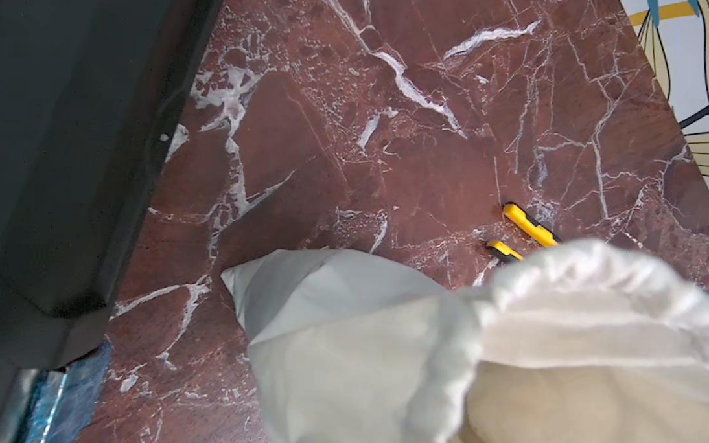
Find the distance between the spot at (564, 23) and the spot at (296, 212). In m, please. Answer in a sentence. The vector from the spot at (564, 23) to the spot at (296, 212) has a length of 0.358 m.
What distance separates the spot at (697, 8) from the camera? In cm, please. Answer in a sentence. Along the camera's viewing axis, the spot at (697, 8) is 50.9 cm out.
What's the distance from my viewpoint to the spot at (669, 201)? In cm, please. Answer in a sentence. Measured from the camera, the spot at (669, 201) is 51.7 cm away.
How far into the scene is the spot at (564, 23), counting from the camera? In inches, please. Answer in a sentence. The spot at (564, 23) lies at roughly 18.8 in from the camera.
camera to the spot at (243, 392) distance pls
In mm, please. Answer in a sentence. The range from the camera to the spot at (243, 392) is 328 mm.
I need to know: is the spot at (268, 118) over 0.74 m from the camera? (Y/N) N
